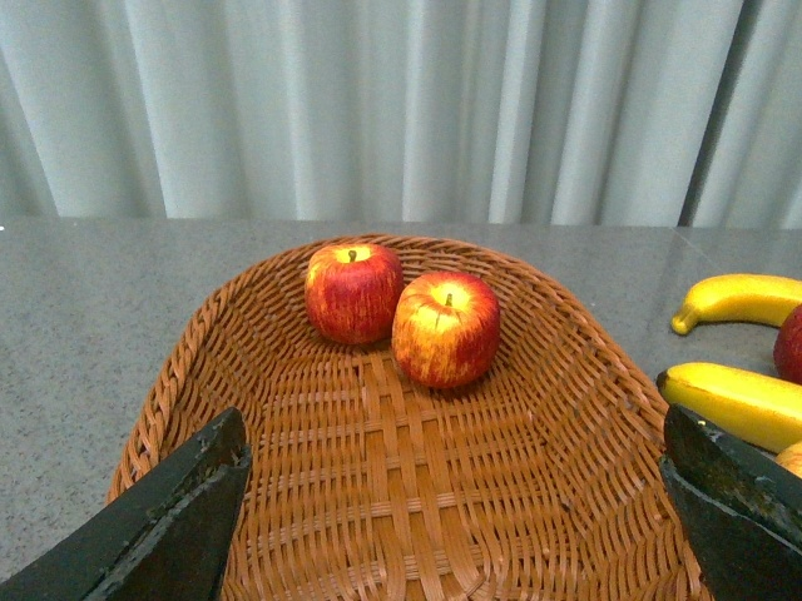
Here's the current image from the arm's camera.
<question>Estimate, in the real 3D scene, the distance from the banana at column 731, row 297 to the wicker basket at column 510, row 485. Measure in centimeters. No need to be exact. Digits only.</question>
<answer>28</answer>
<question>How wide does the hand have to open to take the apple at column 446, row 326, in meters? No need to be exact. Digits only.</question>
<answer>0.06</answer>
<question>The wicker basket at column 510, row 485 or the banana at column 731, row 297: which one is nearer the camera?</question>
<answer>wicker basket</answer>
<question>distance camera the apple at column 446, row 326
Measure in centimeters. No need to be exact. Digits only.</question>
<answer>29</answer>
